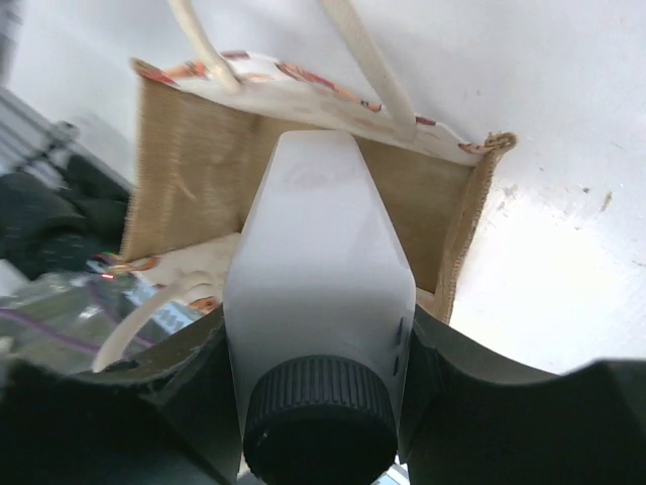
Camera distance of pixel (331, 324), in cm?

Roughly 9.5 centimeters from the viewpoint.

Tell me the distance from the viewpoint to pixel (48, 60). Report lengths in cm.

Somewhere near 44.2 centimeters.

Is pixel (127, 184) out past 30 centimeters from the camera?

Yes

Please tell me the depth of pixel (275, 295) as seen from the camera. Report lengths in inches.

3.7 inches or so.

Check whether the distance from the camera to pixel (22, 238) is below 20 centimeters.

No

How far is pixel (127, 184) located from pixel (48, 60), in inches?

Roughly 6.7 inches in a straight line.

